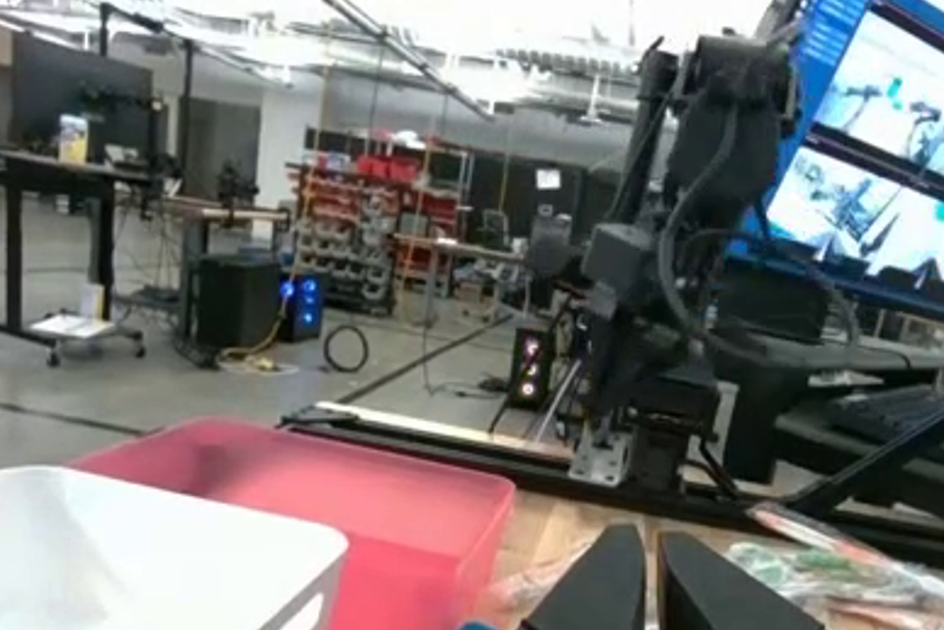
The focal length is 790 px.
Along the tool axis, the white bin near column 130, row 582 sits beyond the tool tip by 0.235 meters.
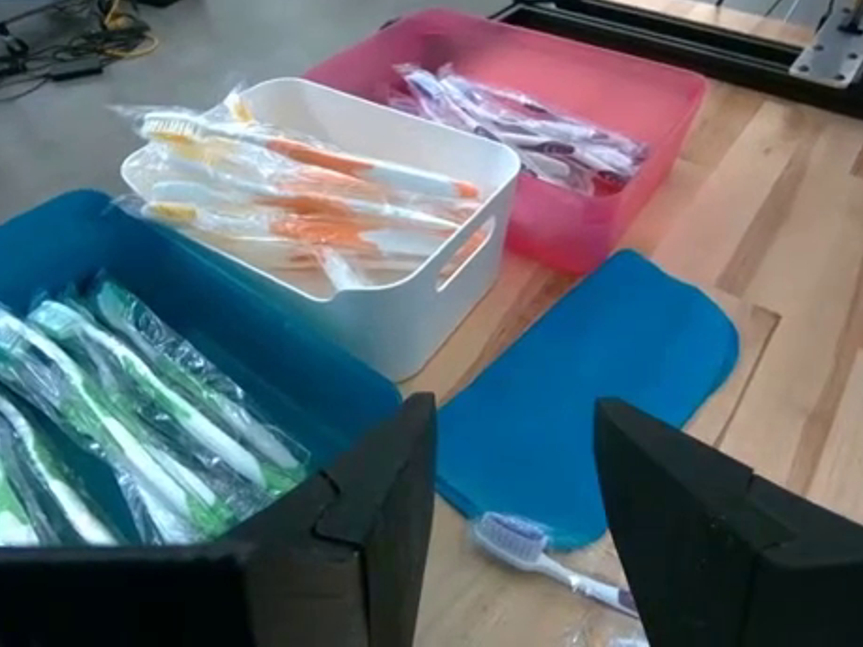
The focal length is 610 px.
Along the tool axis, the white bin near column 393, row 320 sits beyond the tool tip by 0.174 meters.
